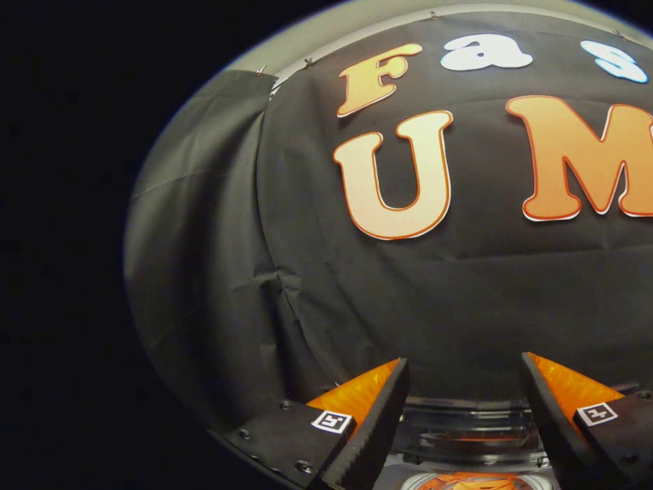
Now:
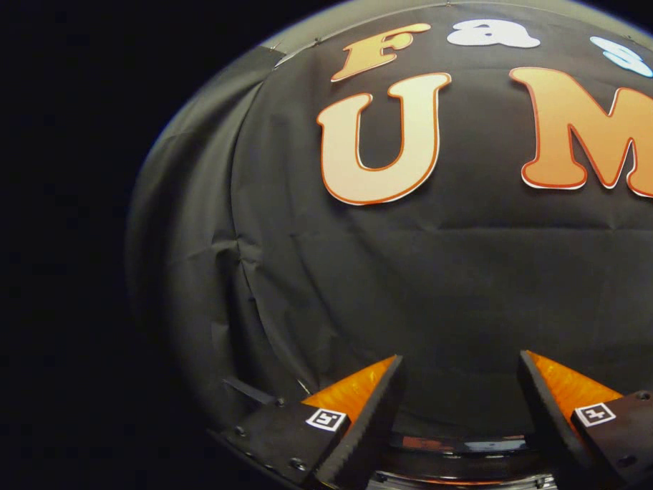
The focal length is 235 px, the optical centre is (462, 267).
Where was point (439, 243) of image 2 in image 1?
[458, 269]
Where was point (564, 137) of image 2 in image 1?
[559, 170]
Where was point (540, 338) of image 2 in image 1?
[546, 344]
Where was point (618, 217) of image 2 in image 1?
[612, 238]
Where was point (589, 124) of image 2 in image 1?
[582, 153]
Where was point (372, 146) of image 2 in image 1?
[390, 187]
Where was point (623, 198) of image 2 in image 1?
[616, 220]
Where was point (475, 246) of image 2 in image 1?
[488, 271]
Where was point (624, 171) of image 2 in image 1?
[616, 195]
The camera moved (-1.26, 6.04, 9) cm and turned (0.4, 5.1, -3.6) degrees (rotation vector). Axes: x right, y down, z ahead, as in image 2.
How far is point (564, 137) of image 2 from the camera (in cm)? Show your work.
In image 1: (559, 170)
Lens distortion: too large to triangulate
Estimated depth ≈ 33.3 cm
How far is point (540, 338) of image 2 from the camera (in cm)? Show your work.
In image 1: (546, 344)
Lens distortion: too large to triangulate
Estimated depth ≈ 47.1 cm
